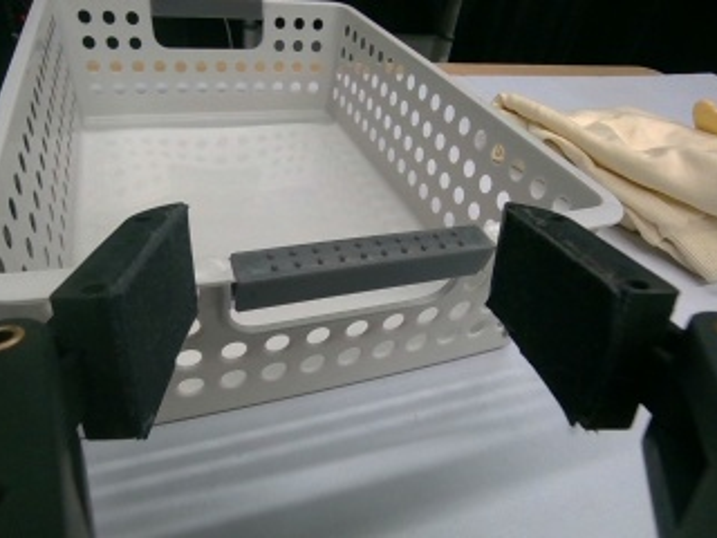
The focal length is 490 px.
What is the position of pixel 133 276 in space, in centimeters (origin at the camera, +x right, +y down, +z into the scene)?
(-3.6, 0.1, 7.5)

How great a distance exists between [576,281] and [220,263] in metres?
0.08

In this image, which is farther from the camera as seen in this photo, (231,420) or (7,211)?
(231,420)

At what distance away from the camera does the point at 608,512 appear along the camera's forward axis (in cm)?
18.0

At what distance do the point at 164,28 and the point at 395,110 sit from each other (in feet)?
4.04

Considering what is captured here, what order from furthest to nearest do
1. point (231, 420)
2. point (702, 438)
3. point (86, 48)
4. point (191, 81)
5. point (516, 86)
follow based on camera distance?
1. point (516, 86)
2. point (191, 81)
3. point (86, 48)
4. point (231, 420)
5. point (702, 438)

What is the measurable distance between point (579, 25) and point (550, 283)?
170.3cm

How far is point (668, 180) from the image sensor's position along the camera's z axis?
11.96 inches

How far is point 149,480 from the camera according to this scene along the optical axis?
158 mm

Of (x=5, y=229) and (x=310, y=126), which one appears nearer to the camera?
(x=5, y=229)

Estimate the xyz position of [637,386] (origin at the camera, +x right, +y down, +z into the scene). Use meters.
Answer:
(0.045, 0.019, 0.083)

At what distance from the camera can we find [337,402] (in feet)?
0.64

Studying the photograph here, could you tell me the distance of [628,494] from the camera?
18.7cm

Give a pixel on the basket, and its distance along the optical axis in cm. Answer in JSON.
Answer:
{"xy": [294, 169], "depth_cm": 32.8}

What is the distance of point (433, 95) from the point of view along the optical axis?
273mm

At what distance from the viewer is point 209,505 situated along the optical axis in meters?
0.15

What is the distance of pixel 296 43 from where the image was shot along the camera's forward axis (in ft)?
1.28

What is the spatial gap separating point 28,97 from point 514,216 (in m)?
0.20
